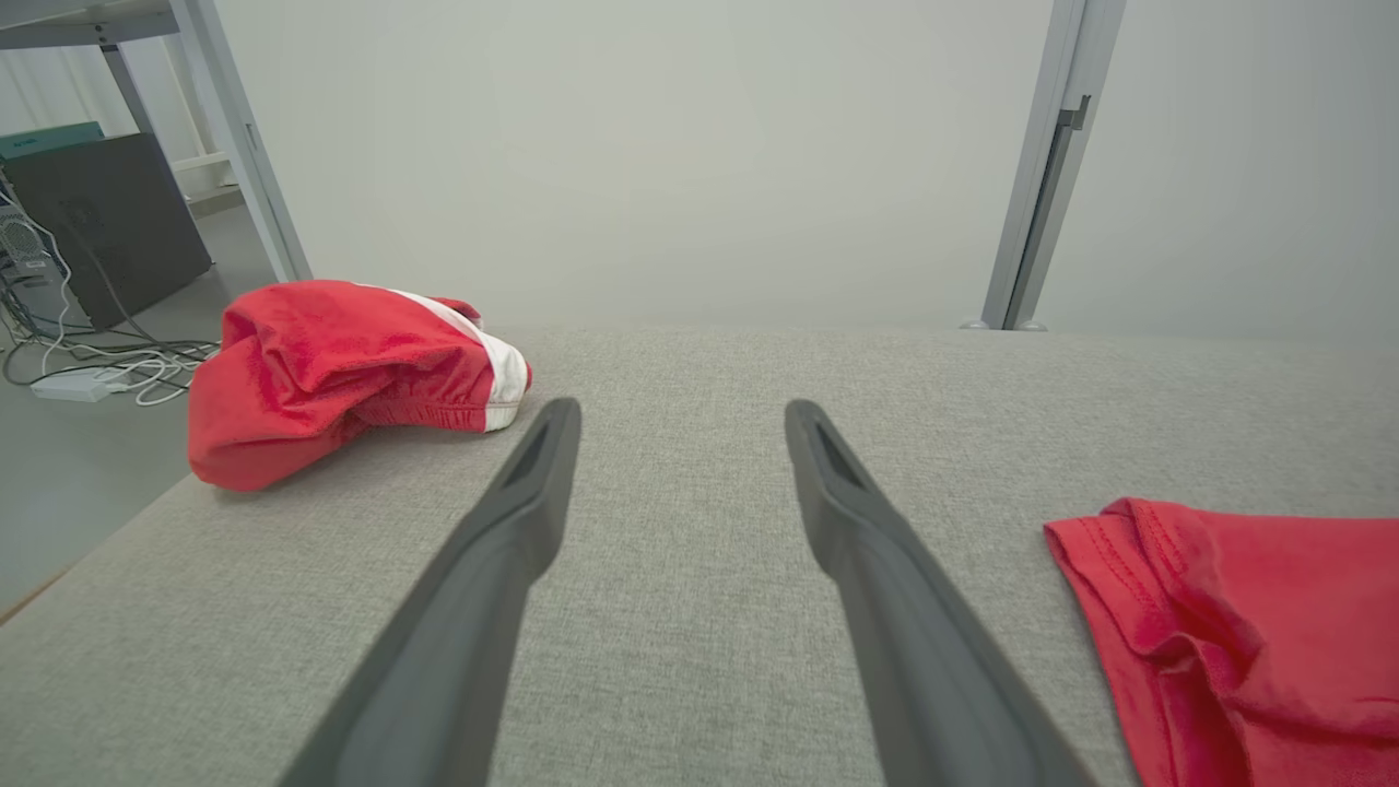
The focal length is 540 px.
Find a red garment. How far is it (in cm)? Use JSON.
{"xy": [347, 356], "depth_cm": 24.9}
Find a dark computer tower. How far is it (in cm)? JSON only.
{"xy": [118, 209], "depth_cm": 131.4}
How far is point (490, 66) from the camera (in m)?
0.612
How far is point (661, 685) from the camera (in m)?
0.175
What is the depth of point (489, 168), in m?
0.677
